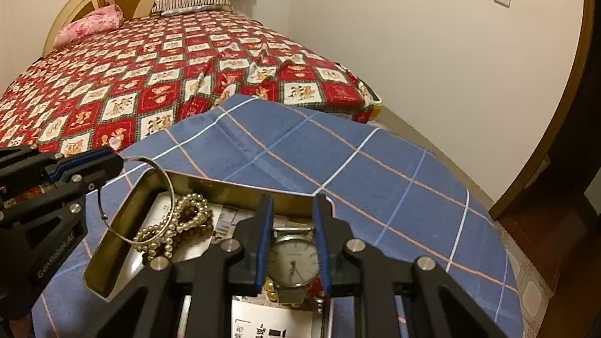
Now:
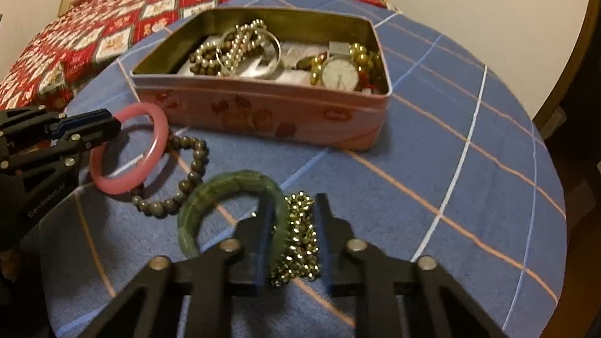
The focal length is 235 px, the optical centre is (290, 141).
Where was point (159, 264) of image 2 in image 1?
on the gripper
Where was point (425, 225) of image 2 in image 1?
out of view
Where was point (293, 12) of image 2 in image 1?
[243, 189]
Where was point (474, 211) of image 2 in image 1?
out of view
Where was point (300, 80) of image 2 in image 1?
hidden
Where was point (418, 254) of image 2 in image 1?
out of view
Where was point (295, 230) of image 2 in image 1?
out of view
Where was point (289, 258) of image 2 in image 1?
out of view
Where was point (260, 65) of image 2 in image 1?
hidden
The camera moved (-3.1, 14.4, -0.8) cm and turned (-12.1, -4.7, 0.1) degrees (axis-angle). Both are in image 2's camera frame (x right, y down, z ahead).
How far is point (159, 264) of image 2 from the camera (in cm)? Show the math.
In image 1: it moves with the camera, so can't triangulate
Depth ≈ 6.3 cm
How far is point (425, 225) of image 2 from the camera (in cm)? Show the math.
In image 1: out of view, so can't triangulate
Depth ≈ 12.6 cm
